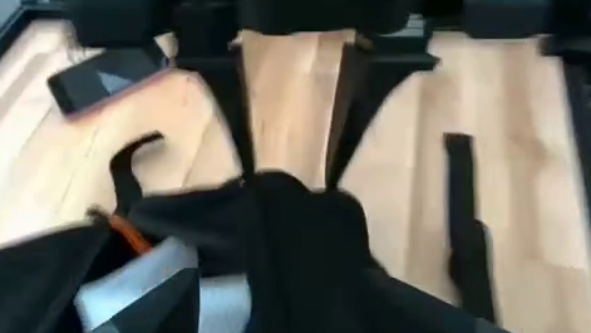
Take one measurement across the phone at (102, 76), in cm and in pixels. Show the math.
Physical span ≈ 14.6 cm
Endpoints: (55, 99), (160, 50)
Span in the image = √((160 − 55)² + (99 − 50)²) = 116 px
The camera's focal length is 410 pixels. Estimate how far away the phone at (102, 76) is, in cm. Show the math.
Depth = focal length × physical span / span in the image = 410 × 14.6 / 116 = 51.6 cm
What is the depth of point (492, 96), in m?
0.435
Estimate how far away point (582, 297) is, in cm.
31.4
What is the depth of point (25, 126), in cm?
51.0
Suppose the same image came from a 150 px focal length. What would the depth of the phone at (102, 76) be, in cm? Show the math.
Depth = focal length × physical span / span in the image = 150 × 14.6 / 116 = 18.9 cm
